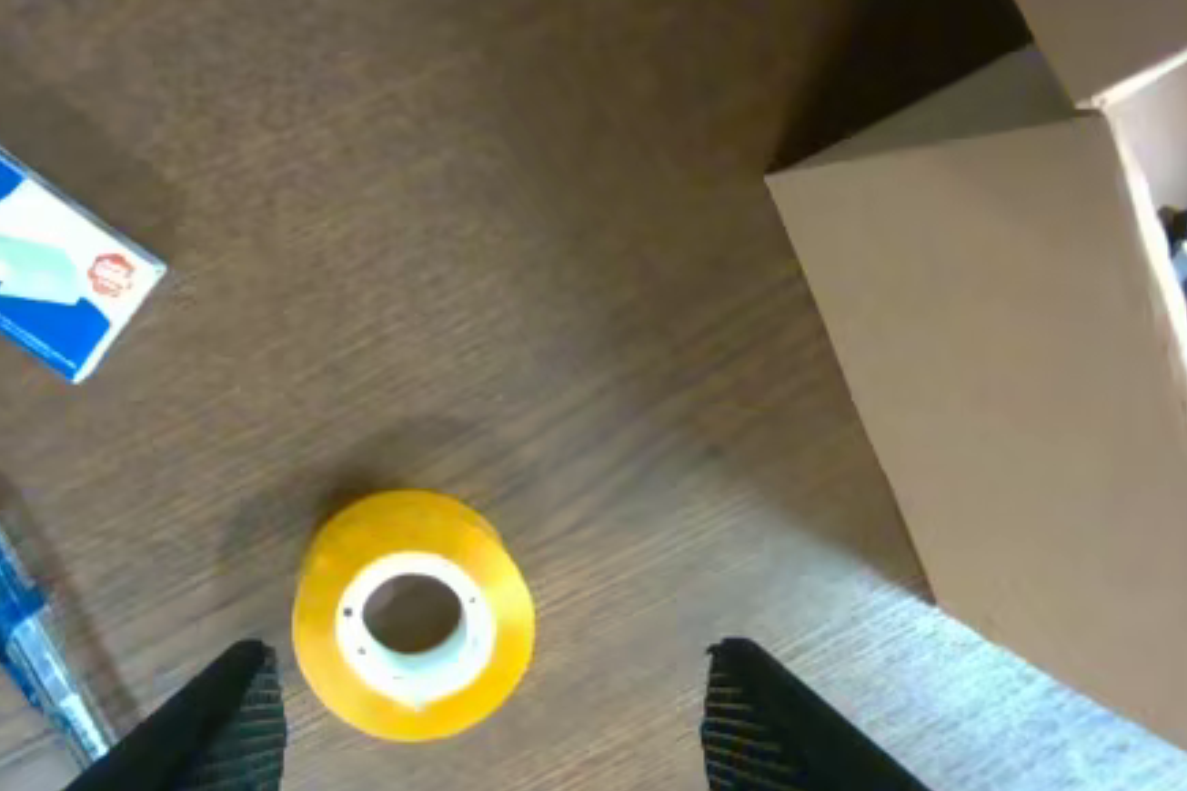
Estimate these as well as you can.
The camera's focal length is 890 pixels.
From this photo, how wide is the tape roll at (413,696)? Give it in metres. Roughly 0.054 metres.
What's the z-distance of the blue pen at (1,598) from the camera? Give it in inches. Roughly 7.6 inches.
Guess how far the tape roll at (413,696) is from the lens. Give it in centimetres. Roughly 20.3 centimetres.
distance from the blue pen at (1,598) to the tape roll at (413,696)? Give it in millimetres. Roughly 93 millimetres.
